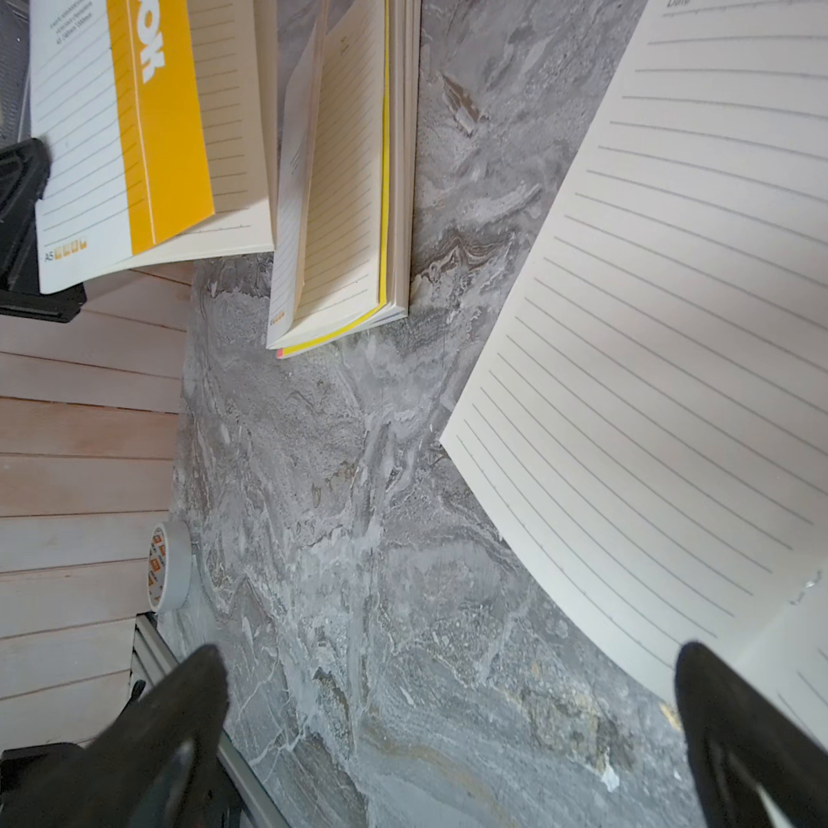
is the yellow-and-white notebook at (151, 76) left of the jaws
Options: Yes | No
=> Yes
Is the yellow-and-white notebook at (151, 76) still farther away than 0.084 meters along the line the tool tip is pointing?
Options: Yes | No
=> Yes
